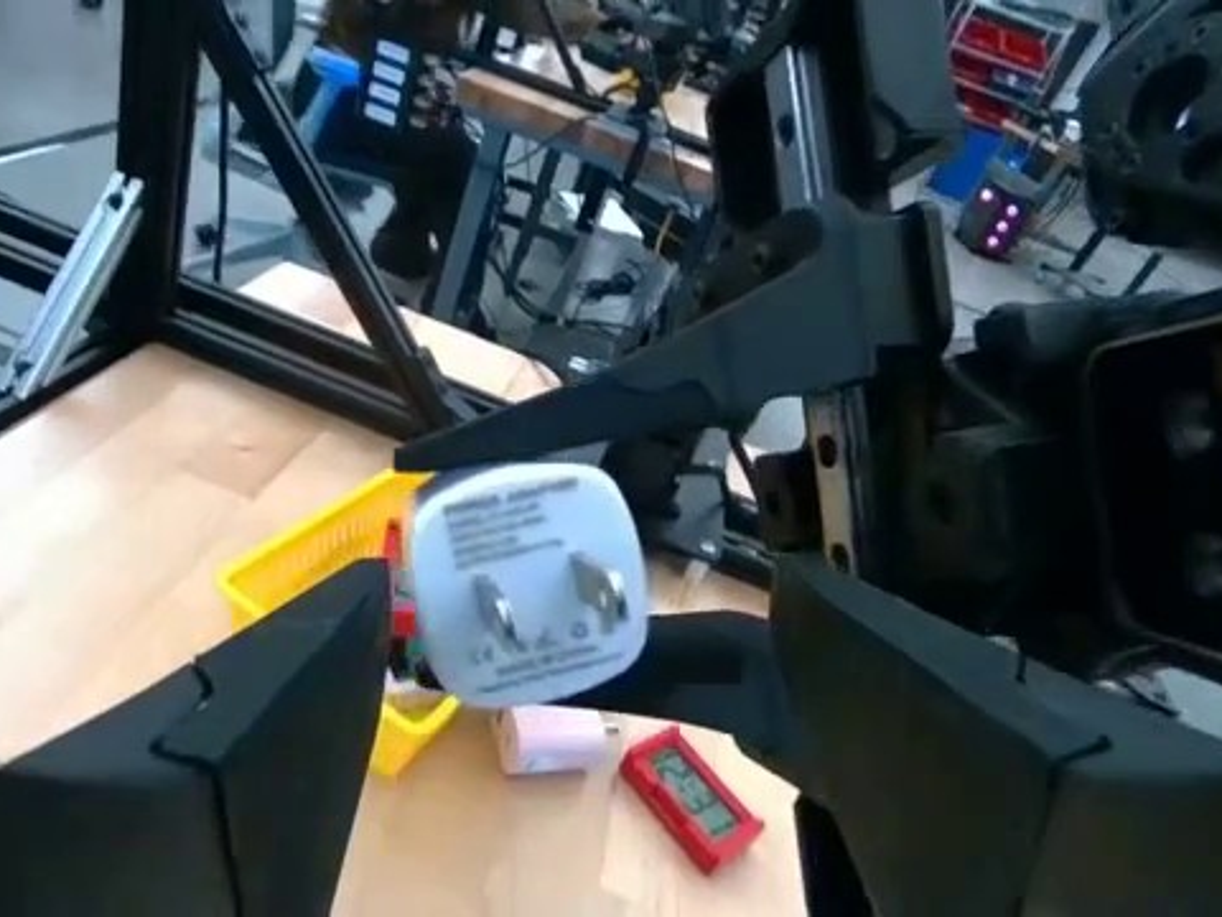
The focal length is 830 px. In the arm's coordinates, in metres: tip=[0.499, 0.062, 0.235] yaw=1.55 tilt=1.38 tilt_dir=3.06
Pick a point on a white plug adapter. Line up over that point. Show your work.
White plug adapter: at (523, 587)
Where the gripper would land: (593, 593)
Gap right in the image: about -0.009 m
Gap up in the image: about 0.001 m
Image right, in the arm's axes = (cos(yaw), sin(yaw)) = (cos(1.55), sin(1.55)) = (0.021, 1.000)
Image up, in the arm's axes = (-sin(yaw), cos(yaw)) = (-1.000, 0.021)
Move = gap right * image right + gap up * image up = -0.009 * (0.021, 1.000) + 0.001 * (-1.000, 0.021) = (-0.001, -0.009) m
New position = tip + move = (0.499, 0.062) + (-0.001, -0.009) = (0.498, 0.053) m
Length of the move = sqrt((-0.001)^2 + (-0.009)^2) = 0.009 m
Already lined up (within 0.02 m)? 0.009 < 0.02, so yes
